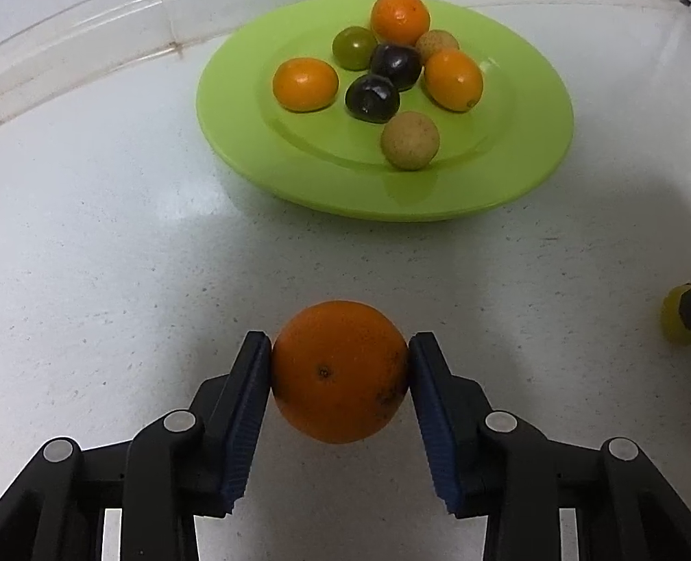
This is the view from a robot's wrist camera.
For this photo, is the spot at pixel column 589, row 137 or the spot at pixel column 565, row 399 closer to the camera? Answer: the spot at pixel column 565, row 399
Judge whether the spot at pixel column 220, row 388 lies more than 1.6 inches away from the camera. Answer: yes
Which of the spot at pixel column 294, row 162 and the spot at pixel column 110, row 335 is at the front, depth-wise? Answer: the spot at pixel column 110, row 335
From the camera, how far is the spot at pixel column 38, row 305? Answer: 6.6 inches
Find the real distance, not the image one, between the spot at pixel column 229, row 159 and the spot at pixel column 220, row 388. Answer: 4.8 inches
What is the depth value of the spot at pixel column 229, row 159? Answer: 7.1 inches
